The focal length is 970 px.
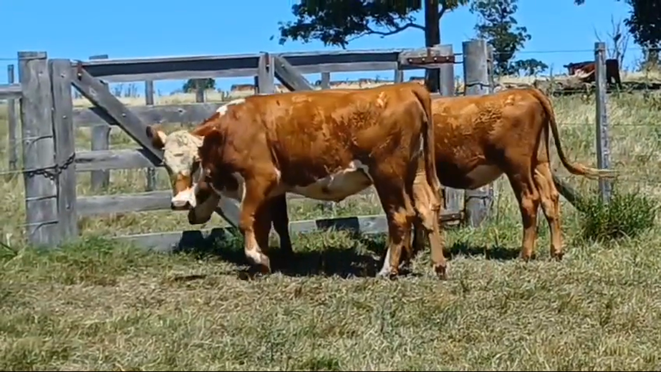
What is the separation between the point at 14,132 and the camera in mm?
12430

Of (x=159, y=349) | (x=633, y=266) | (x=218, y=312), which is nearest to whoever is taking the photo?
(x=159, y=349)

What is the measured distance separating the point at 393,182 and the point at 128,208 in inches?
99.6

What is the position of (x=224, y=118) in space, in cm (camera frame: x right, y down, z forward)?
(-84, -53, 773)

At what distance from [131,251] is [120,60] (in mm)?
1689

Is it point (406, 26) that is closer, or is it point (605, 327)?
point (605, 327)

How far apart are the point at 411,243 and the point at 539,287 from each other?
1.59 m

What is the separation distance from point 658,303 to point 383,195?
2.20m

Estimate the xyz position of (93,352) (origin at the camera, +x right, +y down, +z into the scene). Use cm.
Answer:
(-126, 88, 514)

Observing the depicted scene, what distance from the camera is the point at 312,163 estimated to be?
7.55m

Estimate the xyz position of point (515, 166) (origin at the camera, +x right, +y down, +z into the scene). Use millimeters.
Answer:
(1557, -165, 8164)

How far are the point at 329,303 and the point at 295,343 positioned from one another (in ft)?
3.68

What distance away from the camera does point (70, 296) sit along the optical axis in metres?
6.89

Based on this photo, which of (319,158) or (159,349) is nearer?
(159,349)

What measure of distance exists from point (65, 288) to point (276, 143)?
1.93 metres

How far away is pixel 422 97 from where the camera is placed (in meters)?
7.57

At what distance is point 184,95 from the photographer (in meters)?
30.5

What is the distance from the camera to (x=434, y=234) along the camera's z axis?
295 inches

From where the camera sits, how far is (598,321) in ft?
19.1

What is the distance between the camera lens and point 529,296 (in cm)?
649

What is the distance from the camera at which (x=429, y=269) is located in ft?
25.5

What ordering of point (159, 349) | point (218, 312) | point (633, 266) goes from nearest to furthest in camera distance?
point (159, 349) < point (218, 312) < point (633, 266)

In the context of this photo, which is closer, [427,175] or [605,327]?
[605,327]
